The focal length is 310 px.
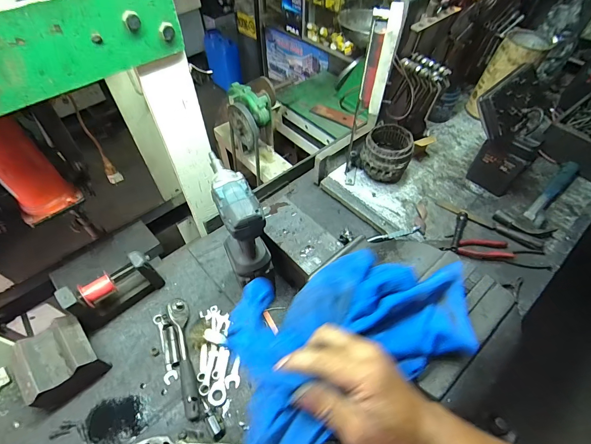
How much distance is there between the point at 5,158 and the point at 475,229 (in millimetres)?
1094

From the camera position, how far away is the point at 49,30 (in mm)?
458

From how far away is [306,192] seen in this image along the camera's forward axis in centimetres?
94.6

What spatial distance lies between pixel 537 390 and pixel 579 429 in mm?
167

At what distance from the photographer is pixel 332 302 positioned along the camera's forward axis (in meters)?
0.38

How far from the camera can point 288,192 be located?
943 mm

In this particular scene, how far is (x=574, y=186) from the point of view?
3.050 ft

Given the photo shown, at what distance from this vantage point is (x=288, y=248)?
2.086 feet

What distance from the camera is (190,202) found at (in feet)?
2.90

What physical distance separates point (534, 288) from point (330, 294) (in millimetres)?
603

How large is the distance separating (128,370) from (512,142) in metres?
1.03

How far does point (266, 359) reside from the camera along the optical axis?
0.971ft

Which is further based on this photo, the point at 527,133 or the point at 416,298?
the point at 527,133

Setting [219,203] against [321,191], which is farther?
[321,191]

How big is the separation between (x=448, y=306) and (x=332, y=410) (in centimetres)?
20.7

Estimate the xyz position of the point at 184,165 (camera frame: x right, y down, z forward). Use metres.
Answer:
(-0.284, -0.144, 0.797)

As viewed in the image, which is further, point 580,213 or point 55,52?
point 580,213

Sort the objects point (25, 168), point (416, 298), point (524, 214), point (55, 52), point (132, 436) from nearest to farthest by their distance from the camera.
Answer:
1. point (416, 298)
2. point (55, 52)
3. point (132, 436)
4. point (25, 168)
5. point (524, 214)

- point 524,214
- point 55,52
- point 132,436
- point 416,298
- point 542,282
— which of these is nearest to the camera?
point 416,298

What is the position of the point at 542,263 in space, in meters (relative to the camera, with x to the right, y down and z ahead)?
(0.603, 0.103, 0.769)

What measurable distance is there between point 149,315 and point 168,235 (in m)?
1.02

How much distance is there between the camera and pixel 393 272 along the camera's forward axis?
0.39 metres

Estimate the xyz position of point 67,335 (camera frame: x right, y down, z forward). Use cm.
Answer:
(-43.8, 21.8, 58.6)
